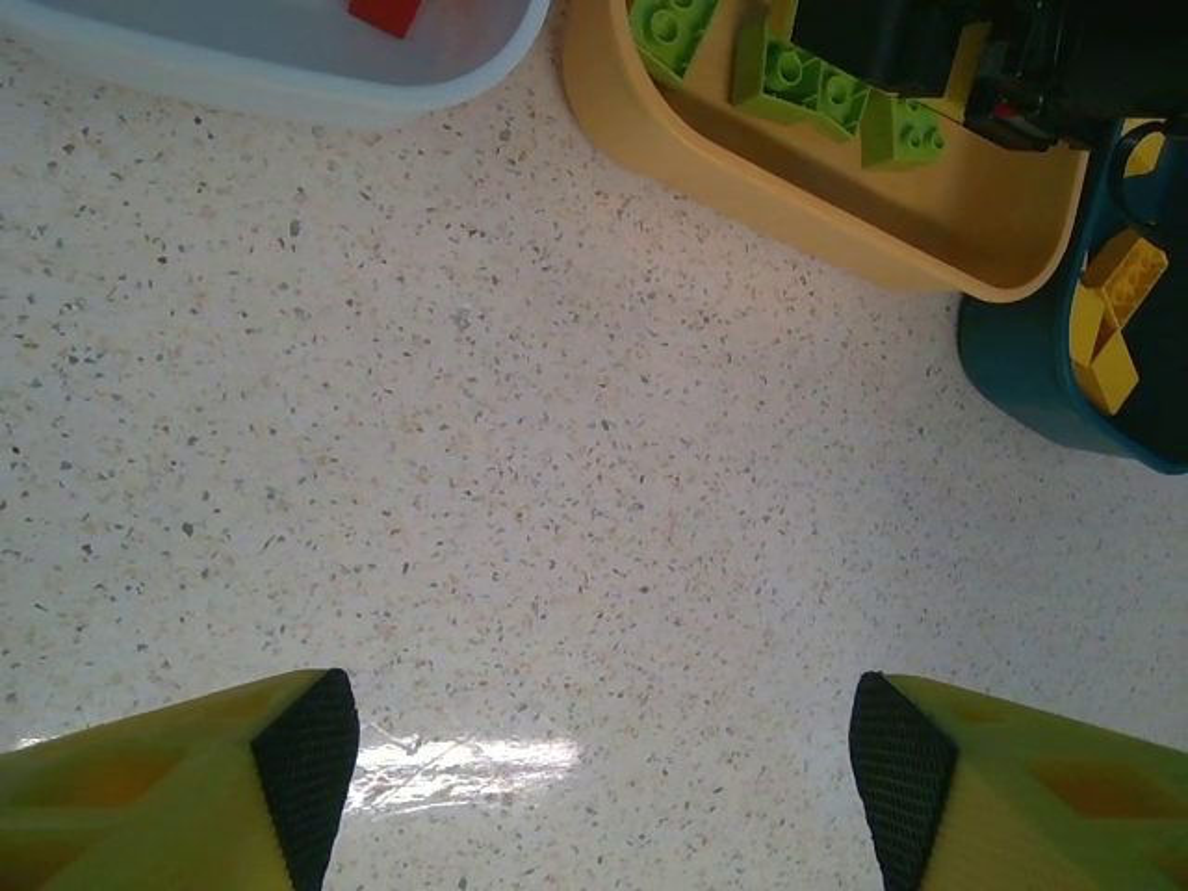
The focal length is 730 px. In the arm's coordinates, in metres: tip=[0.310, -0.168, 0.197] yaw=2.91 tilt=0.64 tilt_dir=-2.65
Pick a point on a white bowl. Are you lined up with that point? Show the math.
White bowl: at (171, 47)
Going straight down, the gripper lands at: (353, 511)
Offset right in the picture ≈ -0.049 m
Offset up in the picture ≈ 0.122 m
Picture right, in the arm's axes = (cos(yaw), sin(yaw)) = (cos(2.91), sin(2.91)) = (-0.973, 0.230)
Picture up, in the arm's axes = (-sin(yaw), cos(yaw)) = (-0.230, -0.973)
Move = offset right * picture right + offset up * picture up = -0.049 * (-0.973, 0.230) + 0.122 * (-0.230, -0.973) = (0.020, -0.130) m
Goal = tip + move = (0.310, -0.168) + (0.020, -0.130) = (0.330, -0.298) m
Distance to move = sqrt(0.020^2 + (-0.130)^2) = 0.132 m
Lined up (within 0.02 m)? 0.132 >= 0.02, so no
